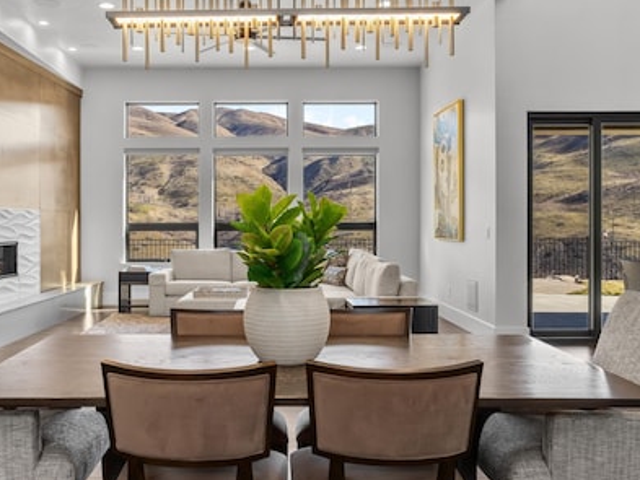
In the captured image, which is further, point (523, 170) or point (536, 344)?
point (523, 170)

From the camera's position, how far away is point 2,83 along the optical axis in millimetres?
6435

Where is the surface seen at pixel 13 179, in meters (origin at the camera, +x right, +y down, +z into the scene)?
(-3.18, -0.63, 6.69)

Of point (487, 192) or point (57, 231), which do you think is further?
point (57, 231)

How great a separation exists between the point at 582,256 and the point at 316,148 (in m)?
3.91

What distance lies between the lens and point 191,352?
2333mm

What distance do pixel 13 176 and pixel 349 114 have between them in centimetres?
451

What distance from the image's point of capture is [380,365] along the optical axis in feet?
7.05

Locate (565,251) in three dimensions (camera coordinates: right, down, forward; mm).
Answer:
(2469, 112, 6665)

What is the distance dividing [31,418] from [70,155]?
7.15 meters

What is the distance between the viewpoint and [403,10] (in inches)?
140

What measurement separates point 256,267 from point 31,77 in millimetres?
6158

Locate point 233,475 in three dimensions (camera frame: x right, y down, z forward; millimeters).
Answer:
(-244, 663, 1850)

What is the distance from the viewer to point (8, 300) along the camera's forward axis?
259 inches

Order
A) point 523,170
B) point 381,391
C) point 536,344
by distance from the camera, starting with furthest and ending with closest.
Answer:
point 523,170 → point 536,344 → point 381,391

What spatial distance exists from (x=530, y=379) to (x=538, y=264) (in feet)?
16.3

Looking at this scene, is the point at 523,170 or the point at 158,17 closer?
the point at 158,17

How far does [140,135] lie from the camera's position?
9.00 metres

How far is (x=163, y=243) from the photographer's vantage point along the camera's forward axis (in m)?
9.15

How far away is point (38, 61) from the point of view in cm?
718

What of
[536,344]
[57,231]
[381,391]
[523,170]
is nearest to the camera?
[381,391]

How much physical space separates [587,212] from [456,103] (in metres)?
1.79

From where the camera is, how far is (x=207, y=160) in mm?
9029
